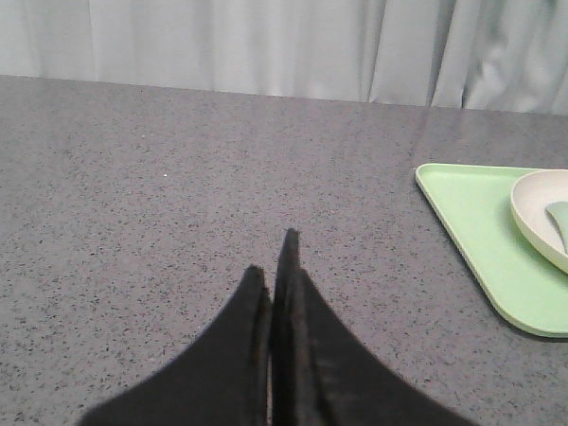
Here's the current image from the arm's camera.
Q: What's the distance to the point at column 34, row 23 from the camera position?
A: The camera is 67.4 centimetres from the point at column 34, row 23.
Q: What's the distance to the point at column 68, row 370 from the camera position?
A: The camera is 30.6 centimetres from the point at column 68, row 370.
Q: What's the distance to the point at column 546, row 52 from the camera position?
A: The camera is 75.2 centimetres from the point at column 546, row 52.
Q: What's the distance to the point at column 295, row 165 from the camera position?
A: The camera is 56.9 centimetres from the point at column 295, row 165.
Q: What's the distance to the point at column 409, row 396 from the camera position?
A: The camera is 6.8 centimetres from the point at column 409, row 396.
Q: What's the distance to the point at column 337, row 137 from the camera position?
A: The camera is 65.0 centimetres from the point at column 337, row 137.
